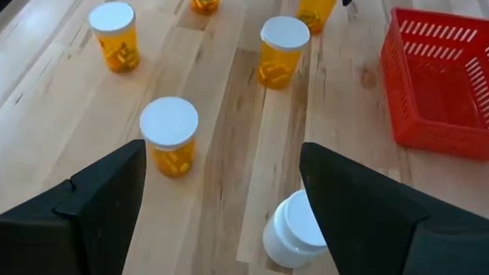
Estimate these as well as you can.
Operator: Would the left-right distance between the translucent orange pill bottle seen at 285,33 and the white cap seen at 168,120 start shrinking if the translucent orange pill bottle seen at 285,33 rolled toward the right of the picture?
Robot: No.
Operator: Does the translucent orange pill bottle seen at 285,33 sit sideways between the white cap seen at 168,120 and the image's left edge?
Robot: No.
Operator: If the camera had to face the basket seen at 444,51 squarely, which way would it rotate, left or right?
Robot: Right.
